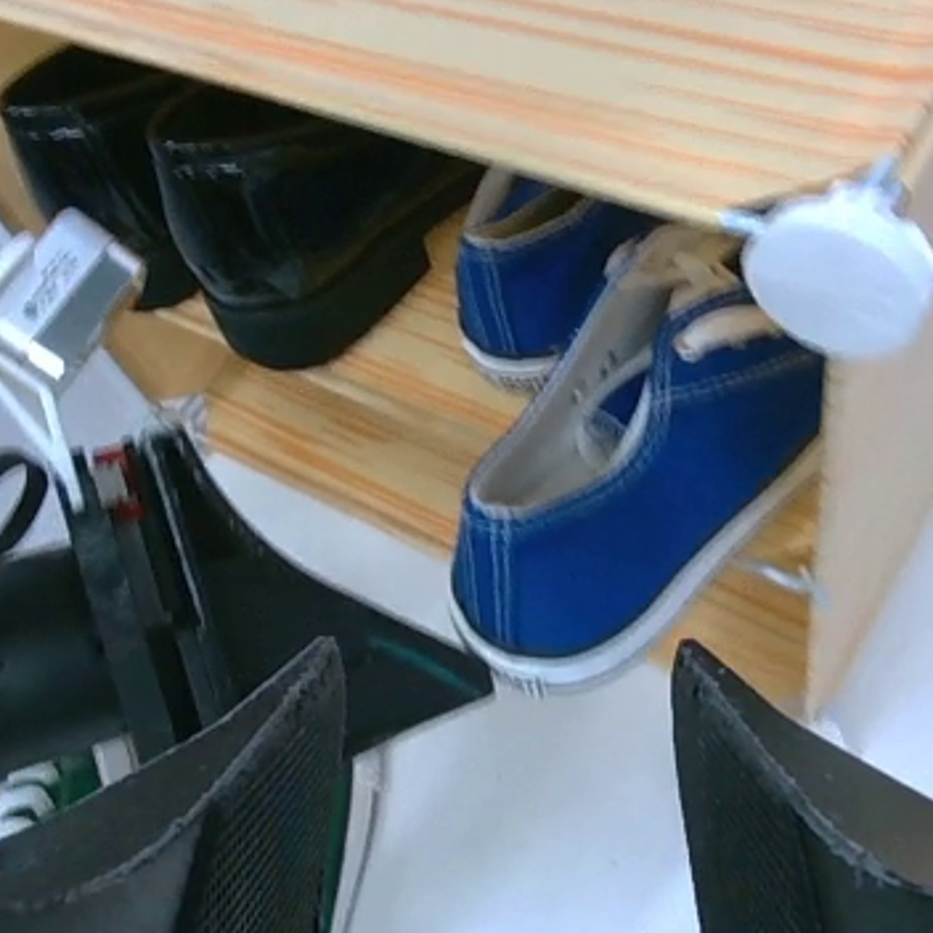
A curtain is raised over the photo from its bottom edge. Which of the blue sneaker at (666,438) or the black shoe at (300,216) gets covered first?
[A] the blue sneaker
[B] the black shoe
Answer:
[A] the blue sneaker
If the blue sneaker and the white round corner connector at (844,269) were slid sideways until both sat on one line of sight from the camera, which would block the view of the other, the white round corner connector or the blue sneaker?
[A] the white round corner connector
[B] the blue sneaker
Answer:
[A] the white round corner connector
Counting sideways only, which of the white round corner connector or the blue sneaker sits farther from the left side of the frame?
[A] the white round corner connector
[B] the blue sneaker
Answer:
[A] the white round corner connector
Where should a robot be, left or right of the blue sneaker, to push it away from the side edge of the picture it's nearest?
[A] left
[B] right
Answer:
[B] right
In a top-to-bottom list of what's in the photo, would the blue sneaker be placed after the white round corner connector?
[A] no
[B] yes
Answer:
[B] yes
Is the right half of the image free of the black shoe?
[A] yes
[B] no
Answer:
[A] yes
